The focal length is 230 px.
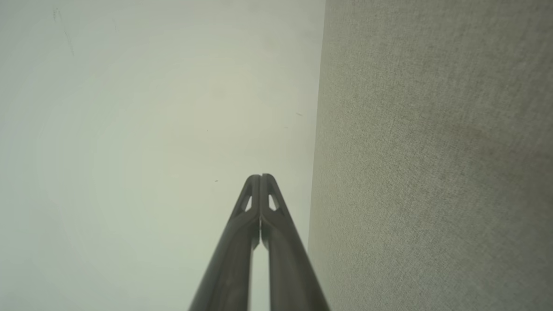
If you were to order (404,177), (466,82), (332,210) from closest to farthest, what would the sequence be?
1. (466,82)
2. (404,177)
3. (332,210)

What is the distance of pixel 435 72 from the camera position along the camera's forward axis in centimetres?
16.1

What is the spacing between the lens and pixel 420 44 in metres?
0.173

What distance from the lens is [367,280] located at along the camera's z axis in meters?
0.253

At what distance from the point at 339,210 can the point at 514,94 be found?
0.243 m

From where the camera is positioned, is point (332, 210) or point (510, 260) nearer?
point (510, 260)

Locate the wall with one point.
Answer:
(133,106)

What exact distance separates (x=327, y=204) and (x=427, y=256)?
8.89 inches

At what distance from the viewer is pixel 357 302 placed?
0.279 meters

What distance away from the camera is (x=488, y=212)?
126 mm

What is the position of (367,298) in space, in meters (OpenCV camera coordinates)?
(0.104, 0.163, 0.252)

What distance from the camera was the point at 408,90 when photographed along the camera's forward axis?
0.187 meters

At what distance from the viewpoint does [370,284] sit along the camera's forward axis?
245mm

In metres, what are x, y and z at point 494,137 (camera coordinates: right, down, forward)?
(0.116, -0.010, 0.124)

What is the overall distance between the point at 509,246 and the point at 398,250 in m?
0.092

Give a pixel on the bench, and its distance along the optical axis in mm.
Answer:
(437, 176), 159 mm

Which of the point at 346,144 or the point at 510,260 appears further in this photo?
the point at 346,144

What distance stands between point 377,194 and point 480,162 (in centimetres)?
10.5

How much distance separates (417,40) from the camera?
17.7 cm
